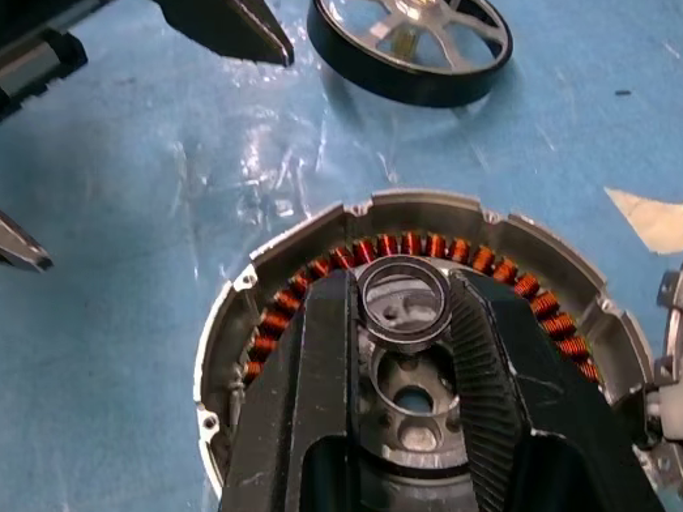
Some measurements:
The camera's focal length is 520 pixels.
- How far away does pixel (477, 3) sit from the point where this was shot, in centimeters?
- Maybe 22.5 centimeters.
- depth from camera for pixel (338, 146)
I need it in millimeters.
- I'd estimate 201 millimeters.
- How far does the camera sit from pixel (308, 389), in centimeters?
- Estimated at 6.6 centimeters.
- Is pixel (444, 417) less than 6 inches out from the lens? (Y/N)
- Y
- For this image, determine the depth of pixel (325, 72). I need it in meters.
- It's roughly 0.228 meters from the lens.
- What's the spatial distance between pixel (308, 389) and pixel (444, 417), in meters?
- My estimate is 0.049 meters.
